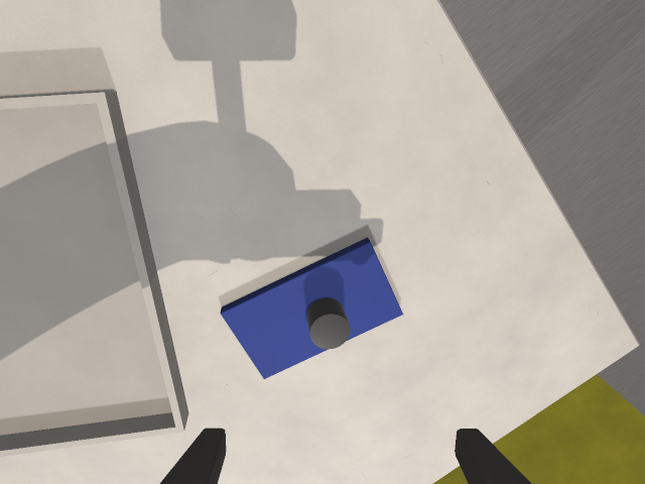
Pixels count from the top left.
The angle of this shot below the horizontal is 68°.
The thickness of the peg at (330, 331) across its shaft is 1 inch.
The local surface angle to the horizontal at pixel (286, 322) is 0°.
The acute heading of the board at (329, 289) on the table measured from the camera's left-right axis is 25°.
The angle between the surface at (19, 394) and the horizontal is 0°.
